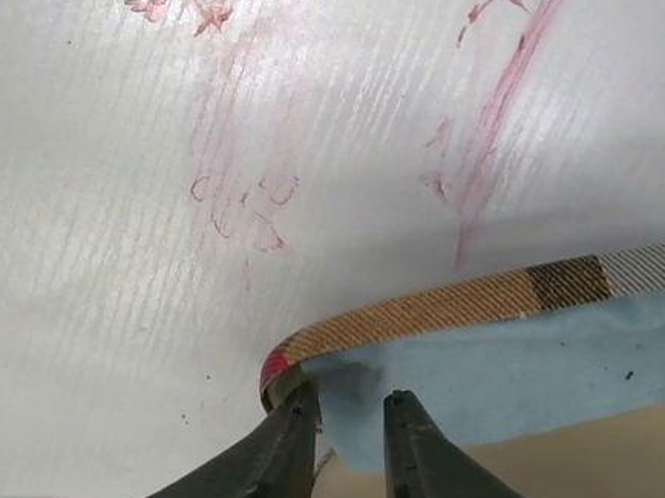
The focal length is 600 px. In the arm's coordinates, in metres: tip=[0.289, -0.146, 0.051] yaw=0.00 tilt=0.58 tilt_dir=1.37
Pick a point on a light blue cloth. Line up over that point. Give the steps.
Light blue cloth: pixel (546, 374)
Spot straight below the gripper: (348, 379)
Gap right in the image ≈ 0.059 m
Gap up in the image ≈ -0.004 m
Image right, in the arm's axes = (cos(yaw), sin(yaw)) = (cos(0.00), sin(0.00)) = (1.000, 0.000)
Image up, in the arm's axes = (-sin(yaw), cos(yaw)) = (0.000, 1.000)
Move = gap right × image right + gap up × image up = 0.059 × (1.000, 0.000) + (-0.004) × (0.000, 1.000) = (0.059, -0.004) m
New position = tip + move = (0.289, -0.146) + (0.059, -0.004) = (0.348, -0.150) m
Distance to move = √(0.059² + (-0.004)²) = 0.059 m
Lined up already (within 0.02 m)? 0.059 ≥ 0.02, so no
